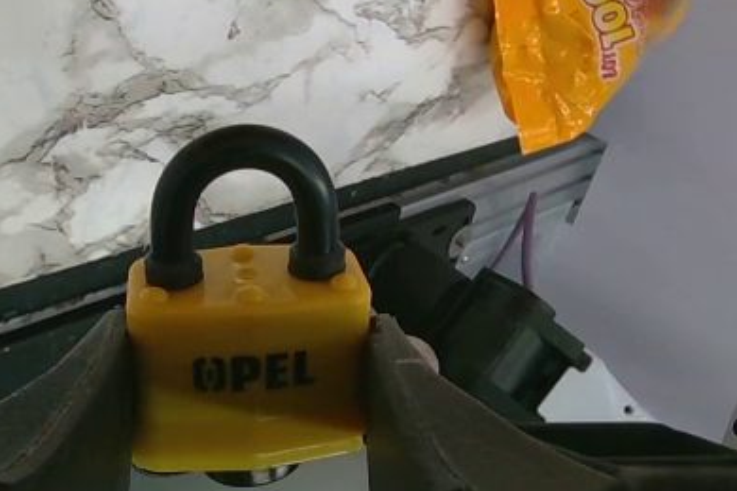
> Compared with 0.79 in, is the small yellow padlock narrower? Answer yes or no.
no
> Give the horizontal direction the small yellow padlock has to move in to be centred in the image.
right
